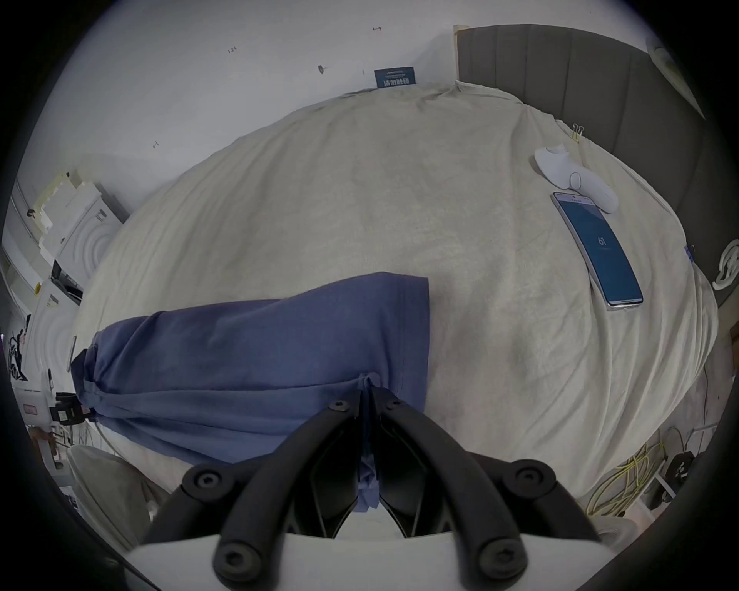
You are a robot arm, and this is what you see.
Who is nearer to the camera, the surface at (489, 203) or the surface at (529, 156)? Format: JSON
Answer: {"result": "surface at (489, 203)"}
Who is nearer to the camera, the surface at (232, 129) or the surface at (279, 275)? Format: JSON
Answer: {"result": "surface at (279, 275)"}
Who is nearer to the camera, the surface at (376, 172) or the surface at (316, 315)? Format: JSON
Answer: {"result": "surface at (316, 315)"}
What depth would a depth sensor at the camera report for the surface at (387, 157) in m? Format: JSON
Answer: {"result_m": 0.262}
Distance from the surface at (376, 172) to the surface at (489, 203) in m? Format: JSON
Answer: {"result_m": 0.141}
